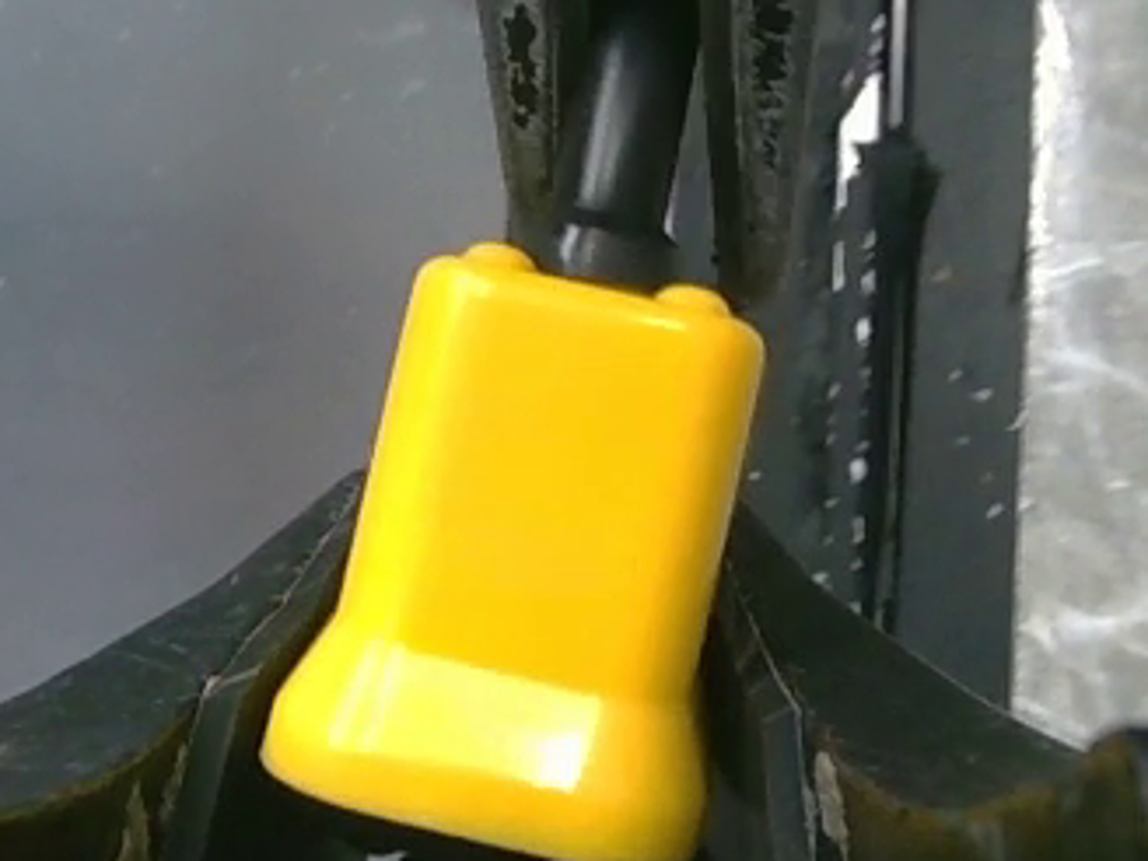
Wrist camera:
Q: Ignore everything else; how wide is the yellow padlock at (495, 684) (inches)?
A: About 0.9 inches
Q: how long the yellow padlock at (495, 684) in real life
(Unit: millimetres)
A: About 35 millimetres
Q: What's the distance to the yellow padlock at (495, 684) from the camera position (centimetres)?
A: About 8.5 centimetres
